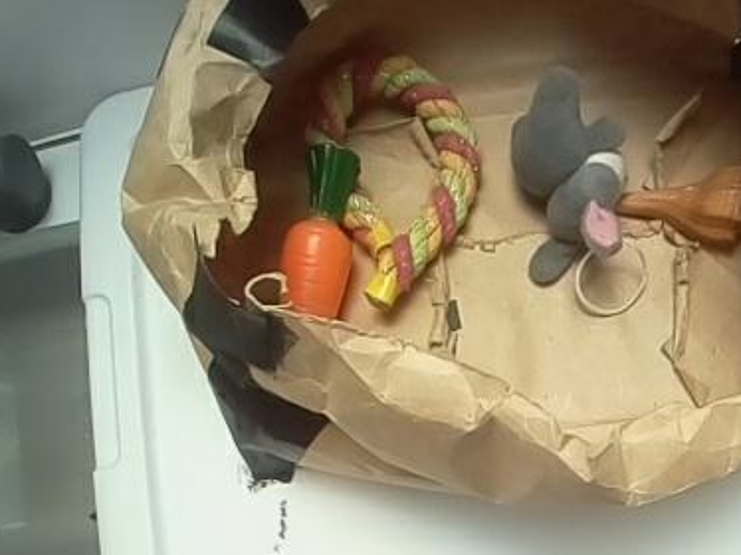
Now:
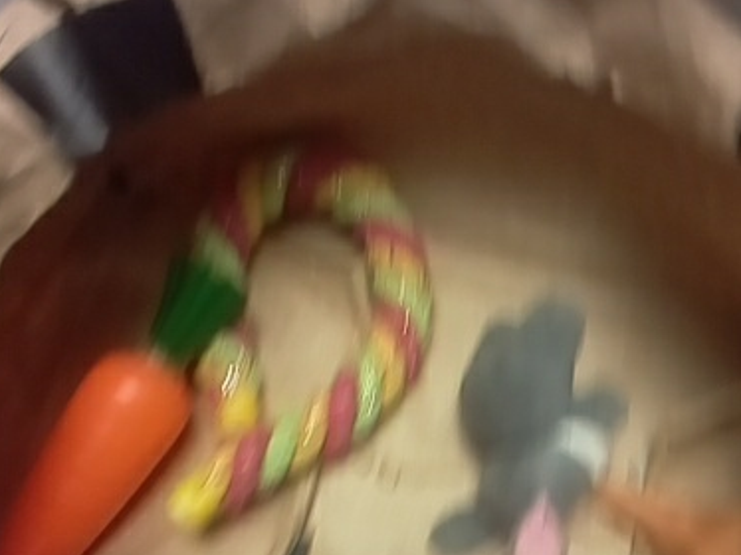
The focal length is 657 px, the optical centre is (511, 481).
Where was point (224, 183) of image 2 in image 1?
[313, 101]
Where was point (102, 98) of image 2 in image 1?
[268, 35]
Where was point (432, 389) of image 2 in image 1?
[494, 184]
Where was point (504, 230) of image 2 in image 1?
[498, 62]
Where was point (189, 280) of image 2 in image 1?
[324, 160]
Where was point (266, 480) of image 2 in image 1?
[417, 266]
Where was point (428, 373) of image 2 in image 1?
[487, 175]
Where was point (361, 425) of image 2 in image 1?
[460, 216]
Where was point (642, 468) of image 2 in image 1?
[650, 174]
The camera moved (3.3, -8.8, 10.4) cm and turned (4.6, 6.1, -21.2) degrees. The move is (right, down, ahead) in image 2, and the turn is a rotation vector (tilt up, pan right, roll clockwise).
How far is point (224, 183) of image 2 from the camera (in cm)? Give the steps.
In image 1: (313, 101)
Lens distortion: too large to triangulate
Depth: about 20.3 cm
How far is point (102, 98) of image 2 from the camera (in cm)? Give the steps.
In image 1: (268, 35)
Lens distortion: too large to triangulate
Depth: about 12.4 cm
